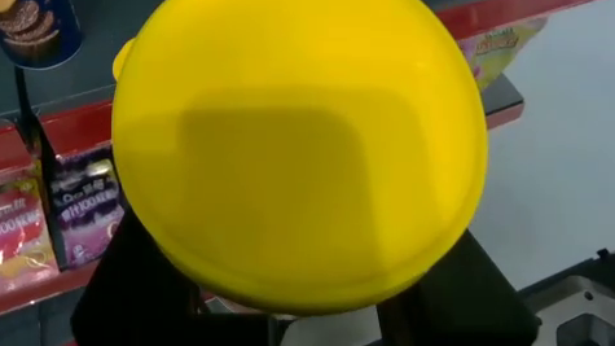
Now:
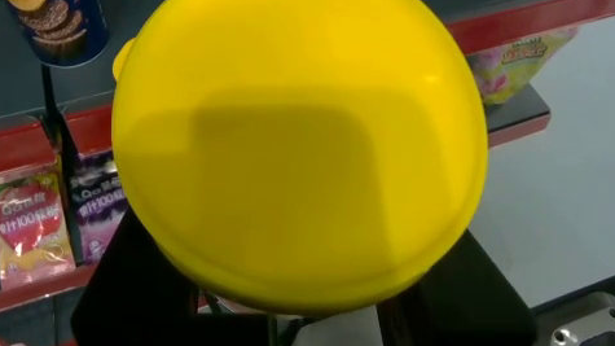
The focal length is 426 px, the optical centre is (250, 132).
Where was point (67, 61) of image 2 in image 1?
[41, 63]
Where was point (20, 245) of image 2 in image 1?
[1, 253]
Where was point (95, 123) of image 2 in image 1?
[72, 125]
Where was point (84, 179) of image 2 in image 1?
[66, 183]
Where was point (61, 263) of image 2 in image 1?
[44, 269]
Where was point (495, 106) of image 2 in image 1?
hidden
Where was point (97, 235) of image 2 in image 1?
[80, 239]
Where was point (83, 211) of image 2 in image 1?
[65, 216]
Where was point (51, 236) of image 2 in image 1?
[32, 242]
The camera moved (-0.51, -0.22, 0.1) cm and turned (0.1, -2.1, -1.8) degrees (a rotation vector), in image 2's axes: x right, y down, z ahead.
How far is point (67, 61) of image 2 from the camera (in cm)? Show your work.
In image 1: (41, 63)
Lens distortion: small
Without the rotation = (41, 63) rotated by (-0.1, 2.1, 1.8) degrees = (62, 59)
Parallax in x = 62 − 67 = -5 px, too small to triangulate
Depth ≈ 34.1 cm
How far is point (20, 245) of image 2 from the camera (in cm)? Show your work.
In image 1: (1, 253)
Lens distortion: small
Without the rotation = (1, 253) rotated by (-0.1, 2.1, 1.8) degrees = (18, 244)
Parallax in x = 18 − 20 = -2 px, too small to triangulate
Depth ≈ 66.0 cm
